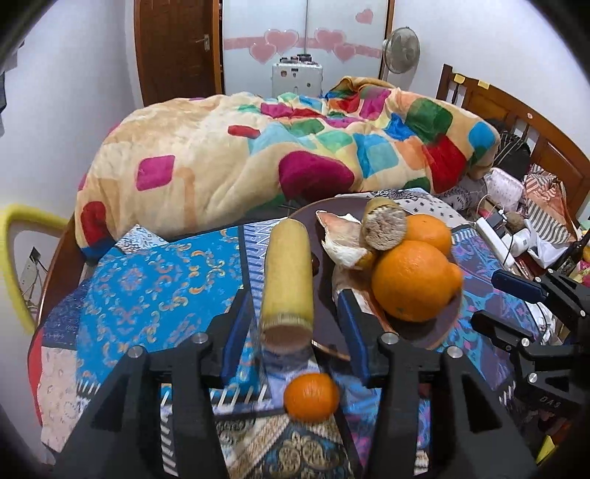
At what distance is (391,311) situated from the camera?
153mm

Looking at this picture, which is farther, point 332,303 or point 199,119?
point 199,119

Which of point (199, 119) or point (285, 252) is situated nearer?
point (285, 252)

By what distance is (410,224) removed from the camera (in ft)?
0.631

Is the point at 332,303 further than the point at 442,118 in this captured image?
No

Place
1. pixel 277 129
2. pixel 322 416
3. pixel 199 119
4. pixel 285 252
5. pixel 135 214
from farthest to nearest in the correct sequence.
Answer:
pixel 199 119 → pixel 277 129 → pixel 135 214 → pixel 285 252 → pixel 322 416

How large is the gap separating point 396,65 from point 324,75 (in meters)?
0.657

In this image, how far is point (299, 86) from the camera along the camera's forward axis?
1.346 m

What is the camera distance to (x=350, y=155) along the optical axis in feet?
1.554

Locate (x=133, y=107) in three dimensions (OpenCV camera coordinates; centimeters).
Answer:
(-175.2, -141.2, 167.1)

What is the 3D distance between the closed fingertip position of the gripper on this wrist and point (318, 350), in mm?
65

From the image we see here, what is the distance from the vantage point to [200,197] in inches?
15.29

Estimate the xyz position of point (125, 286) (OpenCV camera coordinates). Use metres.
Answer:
(-0.185, 0.053, 0.191)

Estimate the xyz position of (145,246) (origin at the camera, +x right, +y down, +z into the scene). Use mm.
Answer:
(-249, 15, 317)

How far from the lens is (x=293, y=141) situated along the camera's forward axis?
1.398 ft

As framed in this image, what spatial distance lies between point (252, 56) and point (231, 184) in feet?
5.570

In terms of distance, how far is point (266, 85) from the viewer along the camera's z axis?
1.587 metres

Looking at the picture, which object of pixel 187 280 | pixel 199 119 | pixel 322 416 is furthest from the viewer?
pixel 199 119

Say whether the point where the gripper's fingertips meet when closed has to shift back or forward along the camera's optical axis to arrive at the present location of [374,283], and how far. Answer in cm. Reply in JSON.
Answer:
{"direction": "forward", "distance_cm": 2.8}

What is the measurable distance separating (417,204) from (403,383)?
0.277m

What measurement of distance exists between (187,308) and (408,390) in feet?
0.617

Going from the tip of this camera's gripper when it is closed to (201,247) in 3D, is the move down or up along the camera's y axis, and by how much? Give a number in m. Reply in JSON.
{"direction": "up", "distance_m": 0.024}

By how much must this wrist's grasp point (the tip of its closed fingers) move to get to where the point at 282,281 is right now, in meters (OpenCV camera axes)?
(-0.009, -0.006, 0.016)

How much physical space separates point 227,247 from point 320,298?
0.372 feet

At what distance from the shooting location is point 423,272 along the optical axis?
0.133 metres

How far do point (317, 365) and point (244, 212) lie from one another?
0.308 m

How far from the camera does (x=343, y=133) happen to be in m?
0.511
